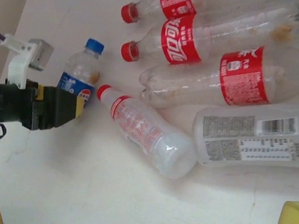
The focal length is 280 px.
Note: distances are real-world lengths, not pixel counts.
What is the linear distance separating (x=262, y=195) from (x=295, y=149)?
83 millimetres

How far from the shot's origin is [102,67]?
507 millimetres

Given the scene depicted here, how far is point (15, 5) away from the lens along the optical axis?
30.56 inches

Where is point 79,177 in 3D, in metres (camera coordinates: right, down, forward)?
(-0.119, 0.111, 0.470)

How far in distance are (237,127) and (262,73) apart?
60 mm

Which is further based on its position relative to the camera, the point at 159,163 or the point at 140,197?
the point at 140,197

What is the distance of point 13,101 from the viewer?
375 mm

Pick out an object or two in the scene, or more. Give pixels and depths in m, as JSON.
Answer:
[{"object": "grey-labelled bottle", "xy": [273, 137], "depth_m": 0.264}, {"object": "blue-labelled bottle", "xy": [81, 78], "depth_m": 0.452}, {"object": "small bottle", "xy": [141, 132], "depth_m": 0.353}]

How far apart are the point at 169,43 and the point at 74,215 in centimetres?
31.3

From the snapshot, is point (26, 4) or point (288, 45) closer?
point (288, 45)

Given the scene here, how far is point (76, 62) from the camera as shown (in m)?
0.460

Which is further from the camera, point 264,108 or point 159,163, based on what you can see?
point 159,163

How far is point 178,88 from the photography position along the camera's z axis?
360 millimetres

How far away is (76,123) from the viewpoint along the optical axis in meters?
0.507

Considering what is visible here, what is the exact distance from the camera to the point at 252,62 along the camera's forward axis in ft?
0.973

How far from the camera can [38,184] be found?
52.3cm

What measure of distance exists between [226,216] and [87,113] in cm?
28.8

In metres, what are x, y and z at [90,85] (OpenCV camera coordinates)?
(-0.100, -0.045, 0.468)
